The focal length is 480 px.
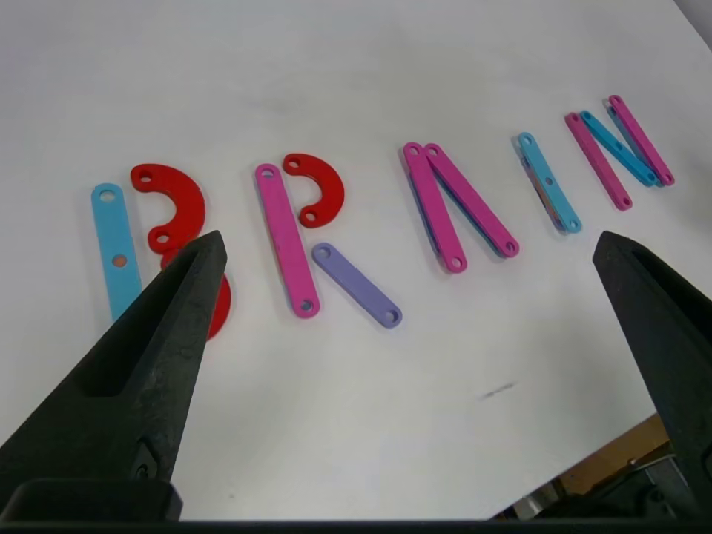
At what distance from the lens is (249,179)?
39.1 cm

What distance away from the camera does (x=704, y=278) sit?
49.6 cm

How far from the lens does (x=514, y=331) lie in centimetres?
40.3

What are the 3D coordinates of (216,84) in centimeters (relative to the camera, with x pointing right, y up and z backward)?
(-12.1, 16.0, -42.1)

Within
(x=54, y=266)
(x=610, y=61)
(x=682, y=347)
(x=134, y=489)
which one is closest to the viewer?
(x=134, y=489)

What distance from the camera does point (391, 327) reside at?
14.51 inches

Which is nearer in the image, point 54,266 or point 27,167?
point 54,266

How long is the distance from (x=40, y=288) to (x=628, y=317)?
0.339 m

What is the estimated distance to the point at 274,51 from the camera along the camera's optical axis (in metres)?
0.455

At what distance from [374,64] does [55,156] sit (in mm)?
299

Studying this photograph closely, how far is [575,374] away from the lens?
0.402 meters

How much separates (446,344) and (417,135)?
0.207 meters

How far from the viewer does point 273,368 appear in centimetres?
33.6

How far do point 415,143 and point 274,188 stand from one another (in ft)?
0.478

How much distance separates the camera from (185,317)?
9.6 centimetres

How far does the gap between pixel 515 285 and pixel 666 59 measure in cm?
49.0

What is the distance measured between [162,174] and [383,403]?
236mm

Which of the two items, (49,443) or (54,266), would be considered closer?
(49,443)

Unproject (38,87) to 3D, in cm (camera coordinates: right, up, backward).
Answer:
(-24.3, 13.7, -37.3)

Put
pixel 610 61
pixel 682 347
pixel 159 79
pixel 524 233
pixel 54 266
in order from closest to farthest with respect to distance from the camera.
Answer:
pixel 682 347 < pixel 54 266 < pixel 159 79 < pixel 524 233 < pixel 610 61

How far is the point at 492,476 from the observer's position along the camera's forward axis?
34.6cm

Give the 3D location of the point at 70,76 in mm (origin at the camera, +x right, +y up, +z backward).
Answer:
(-226, 151, -384)

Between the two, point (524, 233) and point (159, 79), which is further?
point (524, 233)
